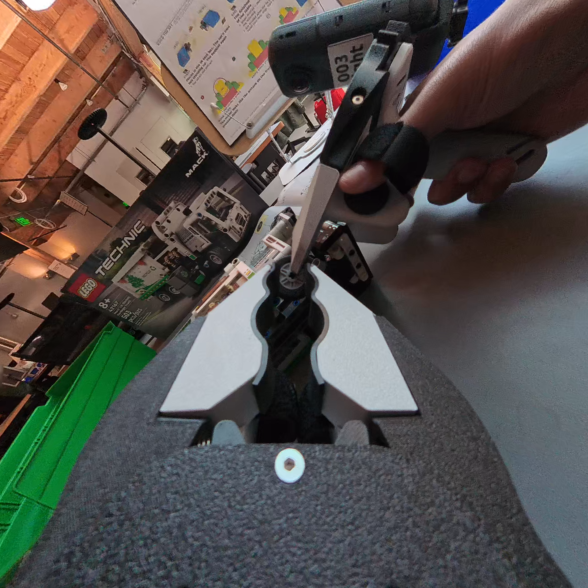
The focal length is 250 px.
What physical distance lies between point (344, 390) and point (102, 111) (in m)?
3.839

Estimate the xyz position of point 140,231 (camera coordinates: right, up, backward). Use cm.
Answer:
(-26.6, 10.9, -42.8)

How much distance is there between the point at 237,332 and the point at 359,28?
210 millimetres

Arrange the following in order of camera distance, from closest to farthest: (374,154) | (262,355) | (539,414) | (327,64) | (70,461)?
(262,355) → (539,414) → (374,154) → (327,64) → (70,461)

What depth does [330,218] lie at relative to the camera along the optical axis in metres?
0.152

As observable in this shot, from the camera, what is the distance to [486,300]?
0.146 m

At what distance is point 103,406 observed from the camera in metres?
0.342

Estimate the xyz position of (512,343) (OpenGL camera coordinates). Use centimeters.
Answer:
(11.2, -2.5, -12.6)

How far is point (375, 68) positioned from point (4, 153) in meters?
7.325

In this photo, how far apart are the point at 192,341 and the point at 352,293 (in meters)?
0.152

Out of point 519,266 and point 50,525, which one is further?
point 519,266

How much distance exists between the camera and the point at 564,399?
104 millimetres

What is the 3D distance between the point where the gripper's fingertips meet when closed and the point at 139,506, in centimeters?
12.4

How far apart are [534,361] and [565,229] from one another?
0.082 m

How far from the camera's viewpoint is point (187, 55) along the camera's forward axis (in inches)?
18.13

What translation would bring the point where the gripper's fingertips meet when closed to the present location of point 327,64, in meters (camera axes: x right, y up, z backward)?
(0.025, 0.155, -0.029)

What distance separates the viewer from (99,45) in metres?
4.463

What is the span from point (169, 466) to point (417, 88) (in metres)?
0.205

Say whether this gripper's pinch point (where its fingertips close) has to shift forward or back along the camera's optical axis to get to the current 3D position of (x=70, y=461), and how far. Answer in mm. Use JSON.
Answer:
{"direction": "forward", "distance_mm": 120}

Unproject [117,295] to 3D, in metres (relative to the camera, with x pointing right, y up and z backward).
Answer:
(-0.320, -0.004, -0.448)

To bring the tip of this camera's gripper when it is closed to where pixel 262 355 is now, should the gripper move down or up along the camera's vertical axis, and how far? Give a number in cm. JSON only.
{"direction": "down", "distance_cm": 3.4}

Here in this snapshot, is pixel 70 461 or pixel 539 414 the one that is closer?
pixel 539 414

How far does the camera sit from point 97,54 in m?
4.538

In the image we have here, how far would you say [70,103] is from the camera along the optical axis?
4834 millimetres

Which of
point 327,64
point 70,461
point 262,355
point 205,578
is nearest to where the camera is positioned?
point 205,578

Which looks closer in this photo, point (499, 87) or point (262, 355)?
point (262, 355)

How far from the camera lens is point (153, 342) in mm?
572
